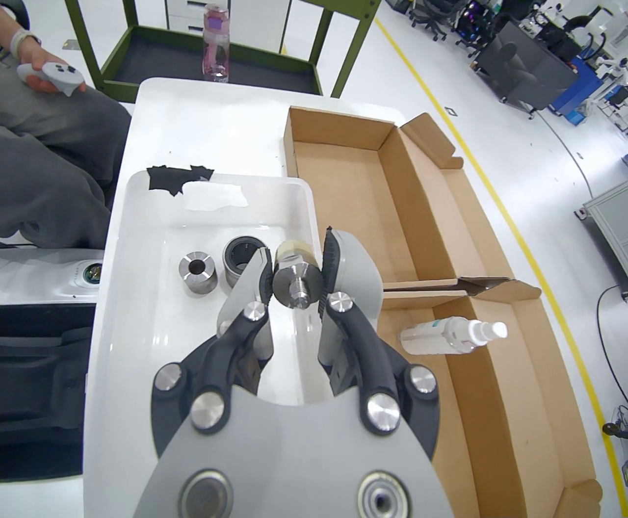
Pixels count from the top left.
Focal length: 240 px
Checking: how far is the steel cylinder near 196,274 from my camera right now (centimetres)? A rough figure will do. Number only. 28
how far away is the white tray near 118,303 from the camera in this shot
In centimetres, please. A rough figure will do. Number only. 23
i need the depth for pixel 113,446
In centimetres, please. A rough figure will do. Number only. 21
